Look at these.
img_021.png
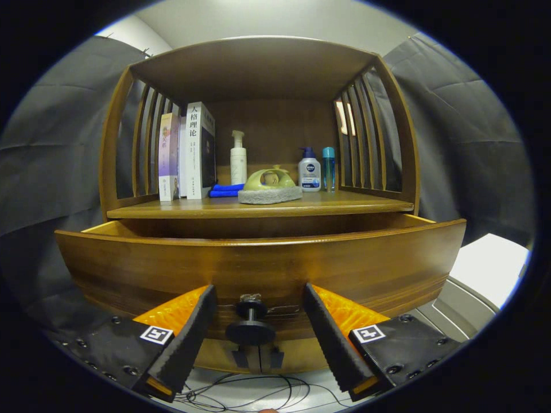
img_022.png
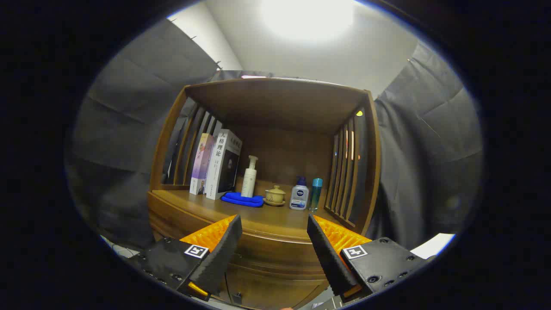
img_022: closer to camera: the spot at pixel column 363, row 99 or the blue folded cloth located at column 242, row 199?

the spot at pixel column 363, row 99

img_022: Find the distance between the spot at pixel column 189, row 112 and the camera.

87.3 cm

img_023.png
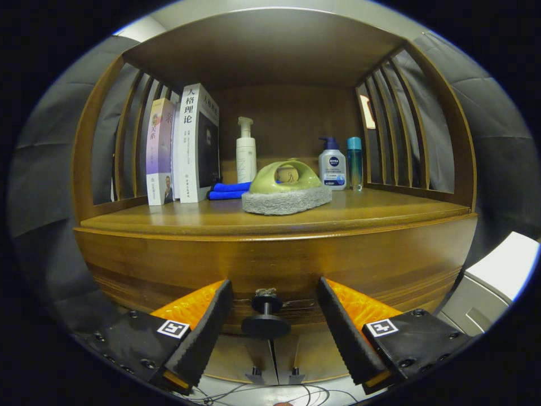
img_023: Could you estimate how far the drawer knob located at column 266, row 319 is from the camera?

10.2 cm

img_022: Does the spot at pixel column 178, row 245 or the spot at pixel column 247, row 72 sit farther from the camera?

the spot at pixel column 247, row 72

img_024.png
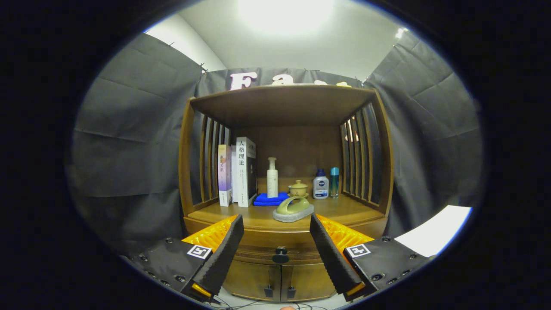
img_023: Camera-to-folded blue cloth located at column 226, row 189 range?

32.6 cm

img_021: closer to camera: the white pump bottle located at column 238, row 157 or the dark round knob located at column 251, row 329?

the dark round knob

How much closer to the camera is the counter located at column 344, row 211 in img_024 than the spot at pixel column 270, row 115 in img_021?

19.5 cm

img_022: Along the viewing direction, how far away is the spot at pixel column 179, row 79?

71.1 cm

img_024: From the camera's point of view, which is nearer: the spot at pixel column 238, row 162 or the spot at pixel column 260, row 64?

the spot at pixel column 238, row 162

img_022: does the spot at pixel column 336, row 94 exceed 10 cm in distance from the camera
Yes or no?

yes

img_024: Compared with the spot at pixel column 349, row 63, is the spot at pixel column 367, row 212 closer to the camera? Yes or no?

yes

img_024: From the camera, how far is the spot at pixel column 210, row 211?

36.6 cm

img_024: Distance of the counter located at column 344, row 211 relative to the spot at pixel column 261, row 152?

45.4 cm

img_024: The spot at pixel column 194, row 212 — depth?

33.7 cm

